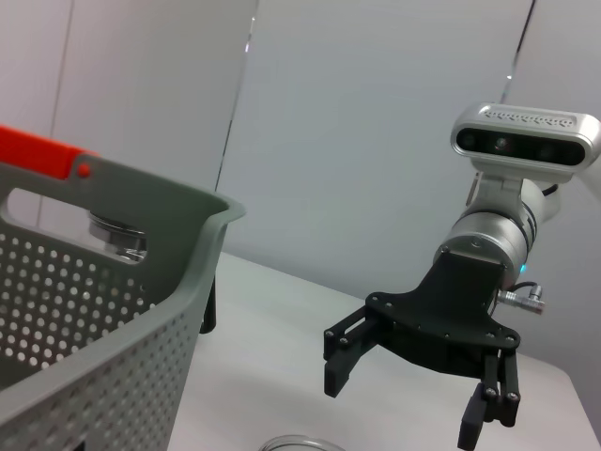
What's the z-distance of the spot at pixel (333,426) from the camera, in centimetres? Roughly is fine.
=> The camera is 49 centimetres from the spot at pixel (333,426).
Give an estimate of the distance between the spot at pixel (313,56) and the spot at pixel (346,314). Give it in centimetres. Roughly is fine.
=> About 39 centimetres.
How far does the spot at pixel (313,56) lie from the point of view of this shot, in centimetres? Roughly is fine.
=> About 87 centimetres.
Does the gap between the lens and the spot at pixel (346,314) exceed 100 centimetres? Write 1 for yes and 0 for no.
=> 0
